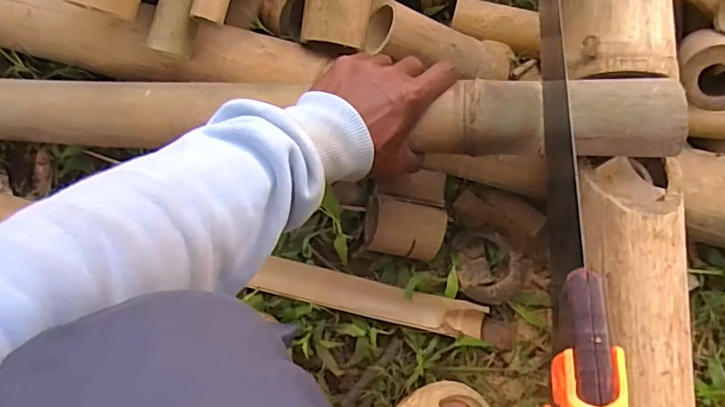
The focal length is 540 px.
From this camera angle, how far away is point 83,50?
534 mm

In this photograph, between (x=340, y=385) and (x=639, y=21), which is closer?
(x=639, y=21)

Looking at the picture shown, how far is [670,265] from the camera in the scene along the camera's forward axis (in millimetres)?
419

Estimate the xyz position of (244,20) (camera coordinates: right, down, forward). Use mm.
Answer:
(-117, -183, 523)

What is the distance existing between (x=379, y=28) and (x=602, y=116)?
0.770 feet

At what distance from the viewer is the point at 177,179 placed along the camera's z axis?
29.2cm

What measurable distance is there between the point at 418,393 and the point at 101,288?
0.364 metres

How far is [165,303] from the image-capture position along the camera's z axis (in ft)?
0.637

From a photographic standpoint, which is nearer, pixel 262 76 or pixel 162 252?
pixel 162 252

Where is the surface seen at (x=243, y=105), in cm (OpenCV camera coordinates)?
(-8.4, -7.0, 37.4)

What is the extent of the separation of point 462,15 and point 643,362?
1.215ft

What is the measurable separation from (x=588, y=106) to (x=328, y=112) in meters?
0.200

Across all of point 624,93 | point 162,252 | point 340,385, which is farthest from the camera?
point 340,385

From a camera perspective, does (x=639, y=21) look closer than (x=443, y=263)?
Yes

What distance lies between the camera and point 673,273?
1.377ft

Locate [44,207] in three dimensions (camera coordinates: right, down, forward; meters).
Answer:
(-0.146, 0.001, 0.247)

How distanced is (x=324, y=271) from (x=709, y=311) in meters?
0.388

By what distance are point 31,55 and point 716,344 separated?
0.741 m

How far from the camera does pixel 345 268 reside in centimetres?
56.8

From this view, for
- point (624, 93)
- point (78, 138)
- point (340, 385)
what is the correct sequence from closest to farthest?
point (624, 93), point (78, 138), point (340, 385)

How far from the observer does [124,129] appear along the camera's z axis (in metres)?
0.480

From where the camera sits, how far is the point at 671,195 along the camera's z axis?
0.438m

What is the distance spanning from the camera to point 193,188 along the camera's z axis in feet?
0.966
